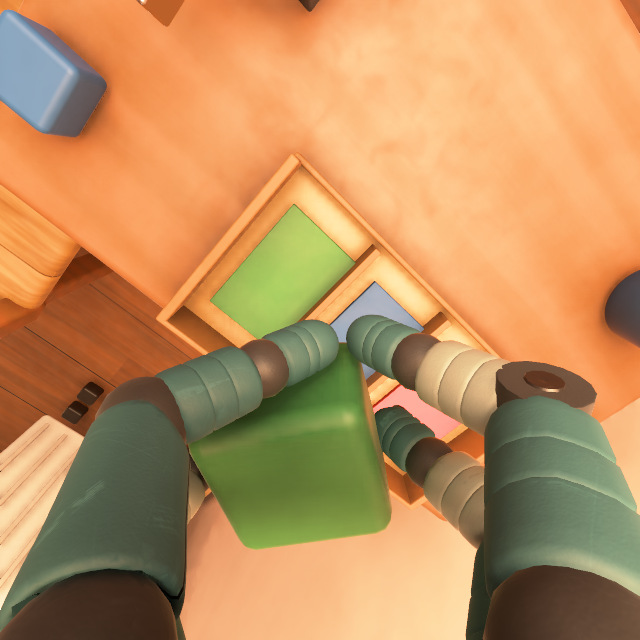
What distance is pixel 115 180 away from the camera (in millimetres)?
281

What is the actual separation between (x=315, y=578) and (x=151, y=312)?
2.912ft

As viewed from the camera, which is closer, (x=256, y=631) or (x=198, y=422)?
(x=198, y=422)

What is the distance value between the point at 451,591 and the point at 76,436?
112.0 centimetres

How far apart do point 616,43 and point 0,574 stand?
50.50 inches

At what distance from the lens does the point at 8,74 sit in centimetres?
22.0

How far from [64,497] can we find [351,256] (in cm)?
26.3

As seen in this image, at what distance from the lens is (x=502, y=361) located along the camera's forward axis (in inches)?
3.21

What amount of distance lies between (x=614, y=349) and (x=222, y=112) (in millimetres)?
395

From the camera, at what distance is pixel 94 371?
125.2 cm

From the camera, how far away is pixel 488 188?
281 mm

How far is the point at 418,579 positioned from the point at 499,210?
0.520m

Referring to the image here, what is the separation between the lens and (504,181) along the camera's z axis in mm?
279

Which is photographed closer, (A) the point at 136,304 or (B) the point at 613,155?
(B) the point at 613,155

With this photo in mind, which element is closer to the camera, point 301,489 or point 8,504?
point 301,489

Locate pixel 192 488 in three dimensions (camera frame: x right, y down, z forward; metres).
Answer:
(-0.036, 0.048, 0.103)

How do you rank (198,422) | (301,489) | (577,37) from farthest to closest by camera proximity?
(577,37) → (301,489) → (198,422)

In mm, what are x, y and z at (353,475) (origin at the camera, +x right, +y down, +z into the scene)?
(9, 41, 95)

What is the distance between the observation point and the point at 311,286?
0.979 feet

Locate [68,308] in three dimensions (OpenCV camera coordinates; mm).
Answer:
(-813, -37, 1162)

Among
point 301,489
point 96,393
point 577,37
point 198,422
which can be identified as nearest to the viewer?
point 198,422

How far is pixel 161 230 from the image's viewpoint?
29.5cm

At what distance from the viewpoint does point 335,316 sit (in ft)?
1.033
